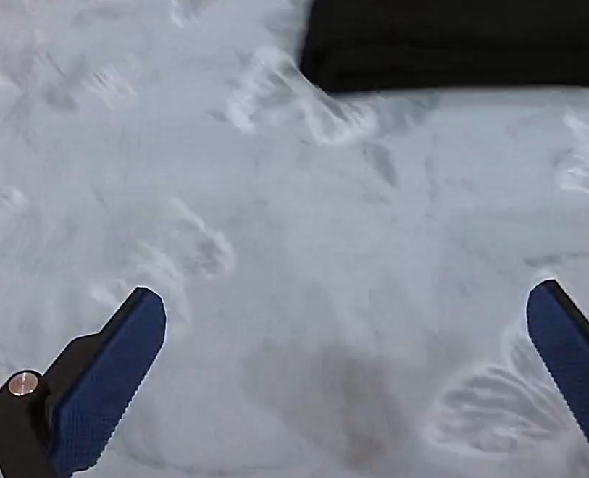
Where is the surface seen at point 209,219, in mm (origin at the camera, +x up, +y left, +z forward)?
(10, 47, 243)

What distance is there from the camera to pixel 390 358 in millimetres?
189

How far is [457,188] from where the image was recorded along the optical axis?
23.0 cm

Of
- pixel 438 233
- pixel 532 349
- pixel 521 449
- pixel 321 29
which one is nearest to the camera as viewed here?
pixel 521 449

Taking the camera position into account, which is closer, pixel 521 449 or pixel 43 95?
pixel 521 449

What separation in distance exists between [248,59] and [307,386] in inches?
9.77

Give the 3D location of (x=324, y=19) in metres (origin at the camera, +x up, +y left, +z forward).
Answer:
(0.146, -0.018, 0.272)

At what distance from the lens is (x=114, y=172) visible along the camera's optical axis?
274mm

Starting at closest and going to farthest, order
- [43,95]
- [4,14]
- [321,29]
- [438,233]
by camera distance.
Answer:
1. [438,233]
2. [321,29]
3. [43,95]
4. [4,14]

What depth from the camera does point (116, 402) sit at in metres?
0.091

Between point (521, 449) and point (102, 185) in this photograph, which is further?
point (102, 185)

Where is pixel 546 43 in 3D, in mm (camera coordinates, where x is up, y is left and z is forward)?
(122, -163, 235)

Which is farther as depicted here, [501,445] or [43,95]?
[43,95]

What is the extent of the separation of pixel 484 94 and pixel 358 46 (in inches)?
3.63

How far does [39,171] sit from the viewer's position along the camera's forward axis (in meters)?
0.285

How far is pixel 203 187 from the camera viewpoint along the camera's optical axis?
0.256 metres

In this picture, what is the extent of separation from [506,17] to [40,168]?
13.58 inches

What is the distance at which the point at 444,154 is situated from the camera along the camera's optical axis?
0.245 meters

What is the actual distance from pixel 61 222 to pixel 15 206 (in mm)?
50

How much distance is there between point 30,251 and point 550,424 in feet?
0.961

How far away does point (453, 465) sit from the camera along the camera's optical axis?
15.7 centimetres

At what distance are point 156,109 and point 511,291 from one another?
0.260 m

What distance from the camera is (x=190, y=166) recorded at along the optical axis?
0.877 ft
